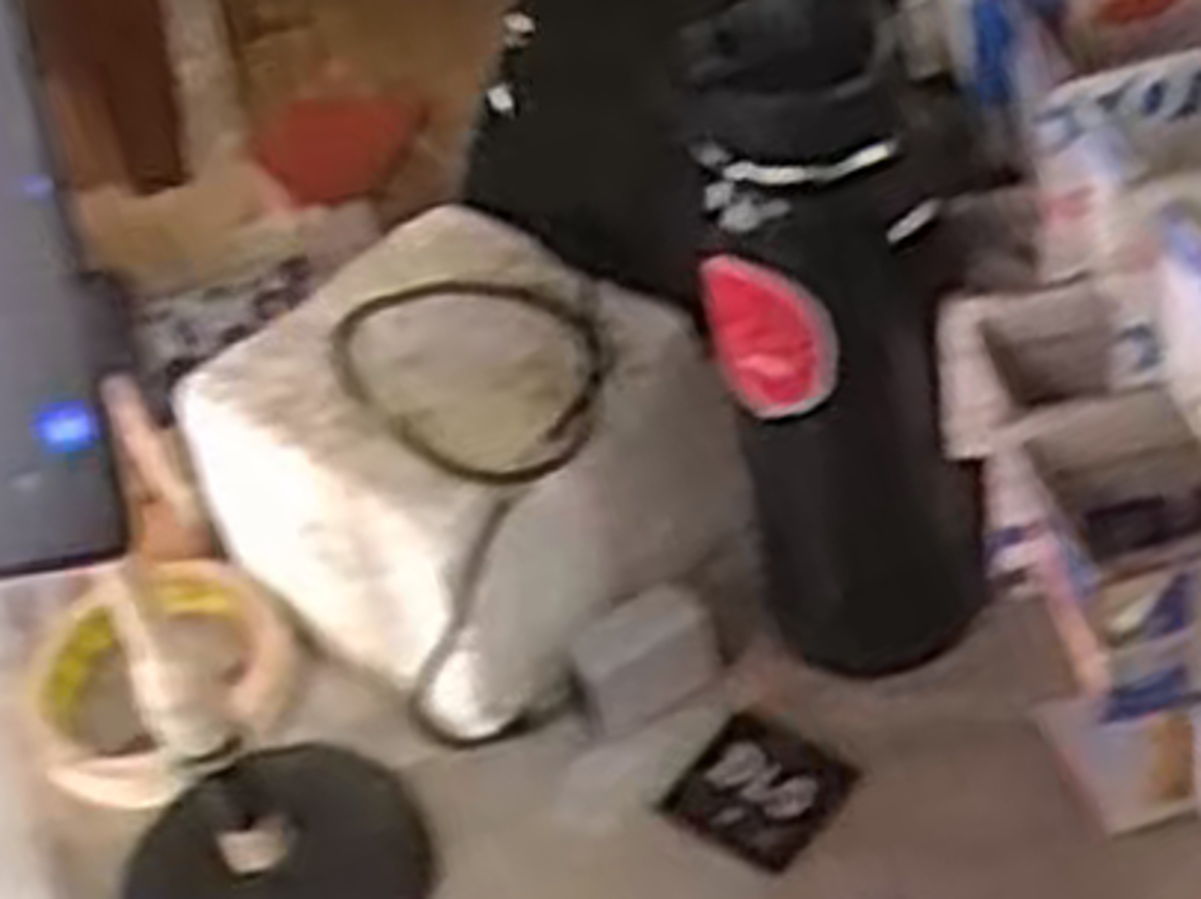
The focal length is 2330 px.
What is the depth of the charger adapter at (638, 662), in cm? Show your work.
Opposite edges: (576, 691), (715, 622)
Real span ≈ 5.5 cm
Apparent span = √((715 − 576)² + (691 − 622)²) = 155 px
Depth = focal length × real span / apparent span = 2330 × 5.5 / 155 = 82.7 cm
